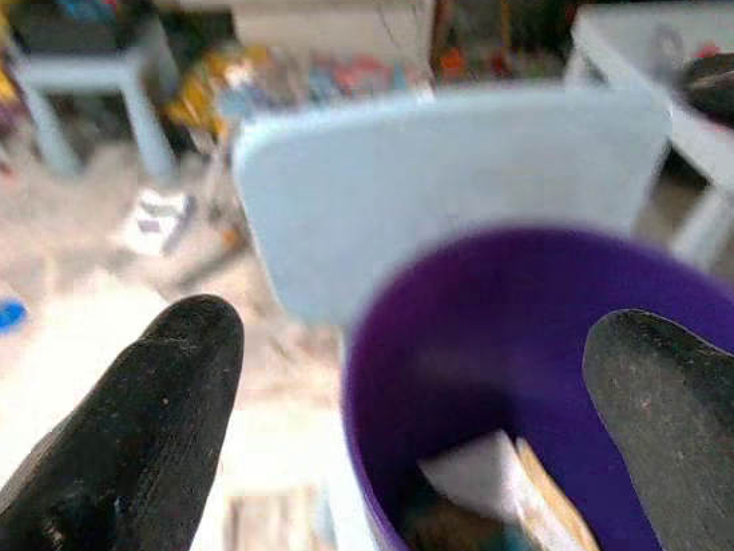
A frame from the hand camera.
paper (x, y): (x=473, y=476)
range to the surface at (x=155, y=145) (inches): 50.0
